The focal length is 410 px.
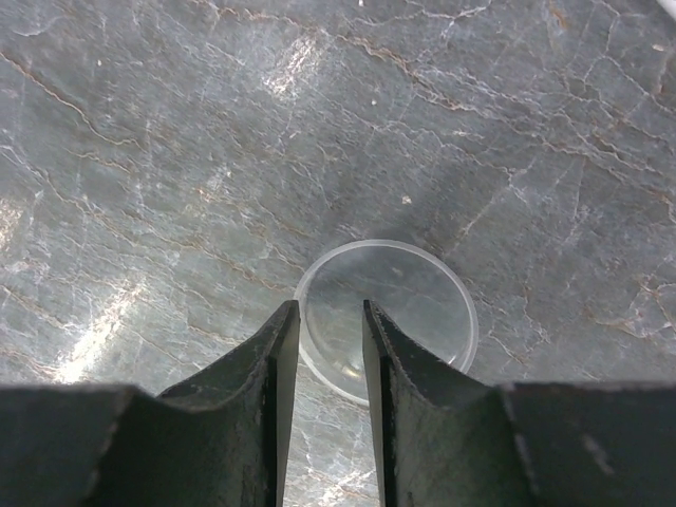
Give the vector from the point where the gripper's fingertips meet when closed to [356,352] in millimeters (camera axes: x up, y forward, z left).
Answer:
(-18, 15, -10)

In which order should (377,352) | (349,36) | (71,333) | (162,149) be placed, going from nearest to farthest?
(377,352), (349,36), (162,149), (71,333)

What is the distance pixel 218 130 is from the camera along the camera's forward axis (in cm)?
14.4

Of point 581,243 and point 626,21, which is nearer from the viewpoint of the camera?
point 626,21

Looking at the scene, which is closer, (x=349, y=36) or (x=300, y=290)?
(x=349, y=36)

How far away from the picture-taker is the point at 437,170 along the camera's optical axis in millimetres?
137

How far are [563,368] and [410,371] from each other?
0.323 feet

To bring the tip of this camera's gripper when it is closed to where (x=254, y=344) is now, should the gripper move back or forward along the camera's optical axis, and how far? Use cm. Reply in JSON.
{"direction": "back", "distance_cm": 4.6}

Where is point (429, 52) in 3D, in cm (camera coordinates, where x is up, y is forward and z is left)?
(6.2, 12.6, -2.9)

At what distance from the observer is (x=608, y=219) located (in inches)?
5.27

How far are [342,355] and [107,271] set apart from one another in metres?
0.103

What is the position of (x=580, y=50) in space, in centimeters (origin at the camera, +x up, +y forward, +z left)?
(6.0, 12.0, -7.2)

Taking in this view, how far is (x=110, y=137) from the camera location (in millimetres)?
151

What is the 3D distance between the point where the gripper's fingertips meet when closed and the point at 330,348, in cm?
2.3

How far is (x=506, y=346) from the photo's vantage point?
0.503 feet

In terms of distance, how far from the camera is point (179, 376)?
0.593ft

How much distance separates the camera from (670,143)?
0.408 feet

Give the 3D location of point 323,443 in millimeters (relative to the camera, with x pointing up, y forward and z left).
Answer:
(-83, 181, 5)

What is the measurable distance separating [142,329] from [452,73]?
156 millimetres

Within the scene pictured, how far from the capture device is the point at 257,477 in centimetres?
7.6

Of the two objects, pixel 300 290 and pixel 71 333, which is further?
pixel 71 333

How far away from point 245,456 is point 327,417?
0.117 metres

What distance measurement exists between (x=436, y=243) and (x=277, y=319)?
0.061 meters

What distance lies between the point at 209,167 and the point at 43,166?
0.069m

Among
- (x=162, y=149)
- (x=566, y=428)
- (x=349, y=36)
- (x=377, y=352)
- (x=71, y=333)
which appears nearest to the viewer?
(x=566, y=428)

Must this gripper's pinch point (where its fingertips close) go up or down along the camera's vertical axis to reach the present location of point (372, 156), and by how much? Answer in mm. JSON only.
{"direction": "up", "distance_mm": 54}

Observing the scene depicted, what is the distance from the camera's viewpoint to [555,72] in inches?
4.84
